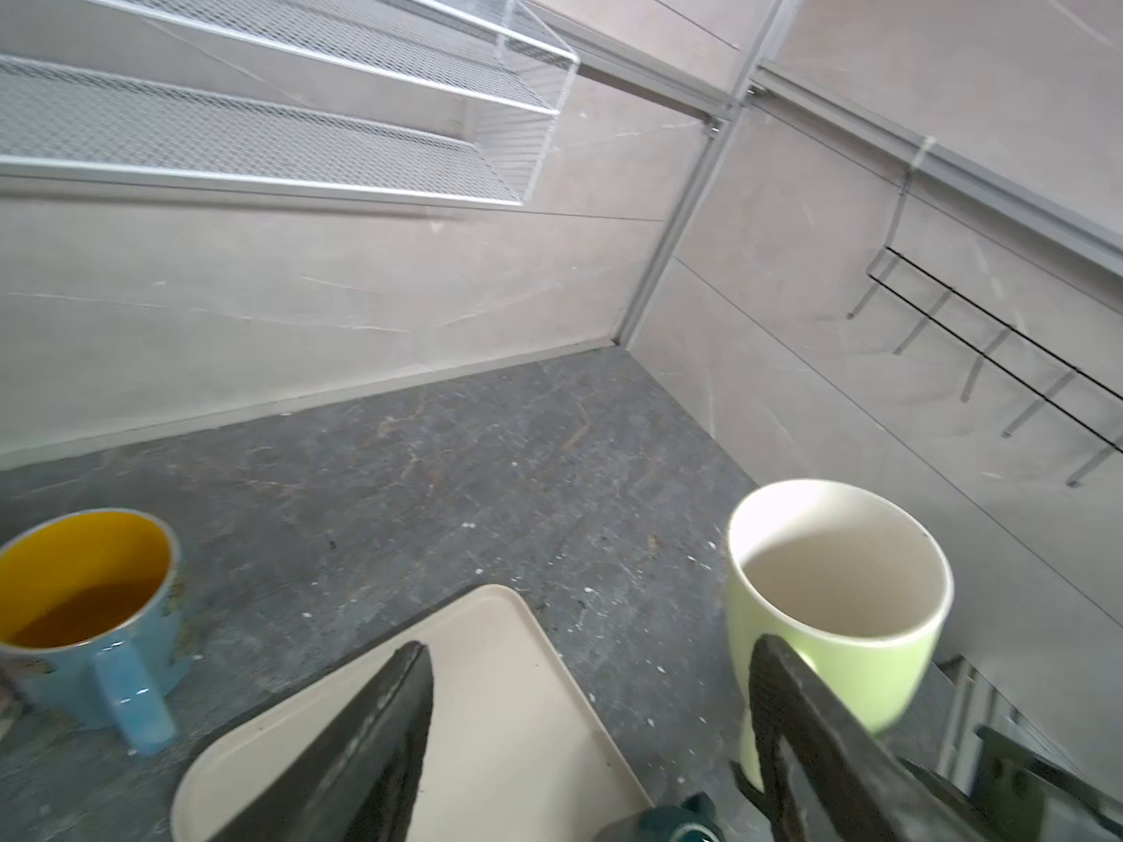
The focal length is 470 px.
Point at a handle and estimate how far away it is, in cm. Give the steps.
Pixel: (127, 688)
Opposite edges: (104, 648), (161, 749)
Span in the image = sqrt((161 - 104)^2 + (749 - 648)^2) = 116 px
True span ≈ 6.8 cm
Depth = focal length * true span / span in the image = 470 * 6.8 / 116 = 27.6 cm
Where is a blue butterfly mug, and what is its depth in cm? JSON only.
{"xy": [71, 609], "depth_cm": 32.1}
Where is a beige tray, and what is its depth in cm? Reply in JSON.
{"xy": [525, 773], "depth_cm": 38.2}
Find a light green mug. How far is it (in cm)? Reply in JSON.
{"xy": [839, 571], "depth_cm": 22.6}
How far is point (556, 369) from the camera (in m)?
0.800
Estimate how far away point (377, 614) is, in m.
0.425
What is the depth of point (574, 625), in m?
0.490
